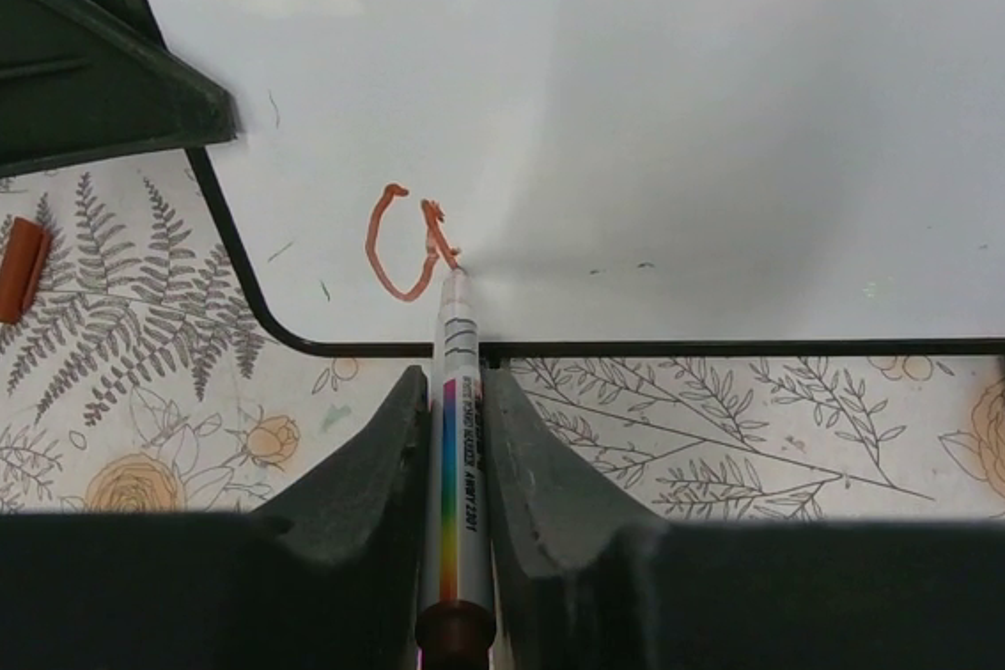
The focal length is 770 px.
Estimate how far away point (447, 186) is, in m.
0.201
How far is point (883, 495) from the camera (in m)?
0.221
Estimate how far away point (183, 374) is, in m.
0.279
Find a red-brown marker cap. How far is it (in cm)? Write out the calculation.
Position in the image: (22, 268)
Opposite edges: (6, 322), (35, 222)
Size in pixels = √((35 - 6)² + (322 - 222)²) = 104 px
True size ≈ 4.1 cm
Depth = focal length × true size / size in pixels = 770 × 4.1 / 104 = 30.4 cm
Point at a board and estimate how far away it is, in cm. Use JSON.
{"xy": [699, 73], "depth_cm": 17.1}
